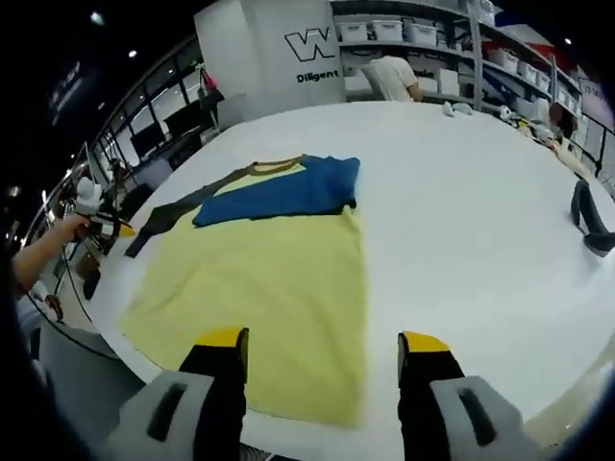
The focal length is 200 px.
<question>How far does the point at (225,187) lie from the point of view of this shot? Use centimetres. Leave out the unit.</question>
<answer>39.2</answer>
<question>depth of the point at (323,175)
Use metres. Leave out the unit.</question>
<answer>0.333</answer>
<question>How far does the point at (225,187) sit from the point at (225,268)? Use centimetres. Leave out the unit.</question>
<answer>22.7</answer>
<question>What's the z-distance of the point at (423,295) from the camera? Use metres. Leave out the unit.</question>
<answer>0.170</answer>
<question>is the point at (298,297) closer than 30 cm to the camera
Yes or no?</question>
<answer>Yes.</answer>
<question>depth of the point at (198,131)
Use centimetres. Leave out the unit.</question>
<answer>188.3</answer>
